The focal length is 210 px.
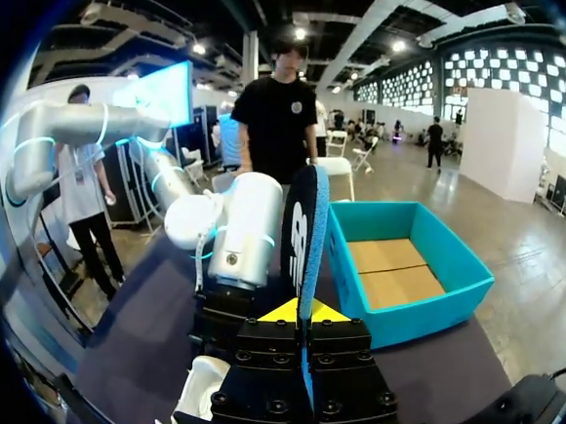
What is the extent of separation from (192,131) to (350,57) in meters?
5.73

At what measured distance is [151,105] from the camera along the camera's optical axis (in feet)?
5.04

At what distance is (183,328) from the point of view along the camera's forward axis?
0.36 metres

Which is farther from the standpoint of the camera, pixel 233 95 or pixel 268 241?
pixel 233 95

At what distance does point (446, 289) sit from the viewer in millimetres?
362

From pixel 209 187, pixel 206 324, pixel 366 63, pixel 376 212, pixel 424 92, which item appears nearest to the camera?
pixel 206 324

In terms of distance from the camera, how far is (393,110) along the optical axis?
5.69 meters

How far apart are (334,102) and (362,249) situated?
23.454 feet

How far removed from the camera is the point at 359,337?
0.07m

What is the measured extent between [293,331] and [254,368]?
24 mm

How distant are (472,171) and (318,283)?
595.7cm

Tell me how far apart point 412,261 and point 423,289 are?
10.8 centimetres

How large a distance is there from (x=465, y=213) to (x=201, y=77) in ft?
24.43

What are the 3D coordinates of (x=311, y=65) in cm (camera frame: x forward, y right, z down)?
(603.9, 87.1, -534.3)

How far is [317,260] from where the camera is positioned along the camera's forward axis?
0.09 metres

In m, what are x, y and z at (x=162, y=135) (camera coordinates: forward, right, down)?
(0.509, -0.364, -0.229)

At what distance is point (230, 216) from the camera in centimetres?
32.0

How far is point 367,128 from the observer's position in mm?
6039

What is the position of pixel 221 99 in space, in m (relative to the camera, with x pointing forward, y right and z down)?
(5.261, -1.905, -3.320)

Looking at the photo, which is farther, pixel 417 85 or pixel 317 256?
pixel 417 85

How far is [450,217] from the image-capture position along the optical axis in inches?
87.37

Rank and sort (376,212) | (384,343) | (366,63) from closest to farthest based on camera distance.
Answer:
(384,343) → (376,212) → (366,63)

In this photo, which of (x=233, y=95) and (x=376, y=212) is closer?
(x=376, y=212)
